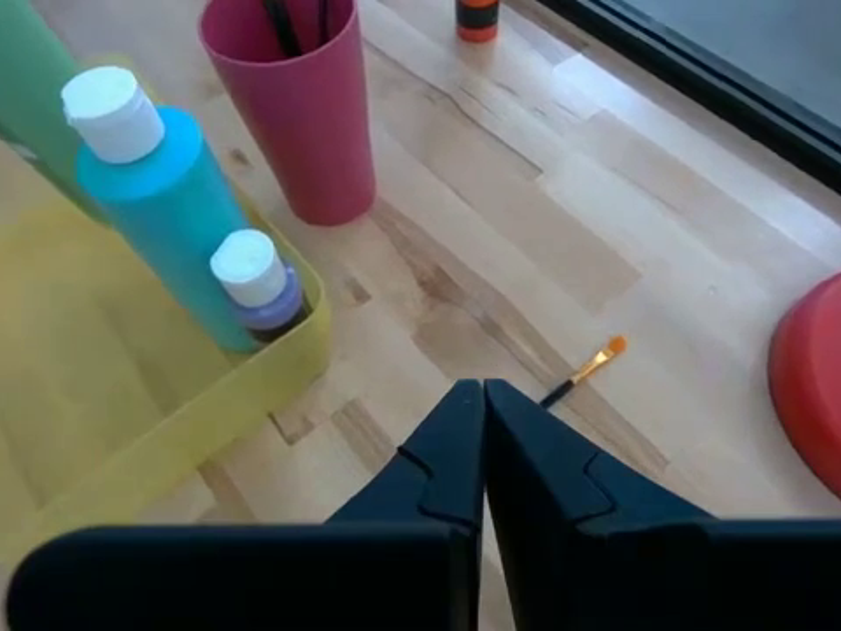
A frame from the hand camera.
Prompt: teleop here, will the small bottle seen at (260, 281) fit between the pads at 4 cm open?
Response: yes

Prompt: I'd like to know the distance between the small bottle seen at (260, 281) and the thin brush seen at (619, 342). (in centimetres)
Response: I'd say 19.5 cm.

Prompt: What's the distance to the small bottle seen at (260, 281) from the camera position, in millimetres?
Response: It's about 231 mm away.

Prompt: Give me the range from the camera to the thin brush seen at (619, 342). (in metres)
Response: Somewhere near 0.317 m.

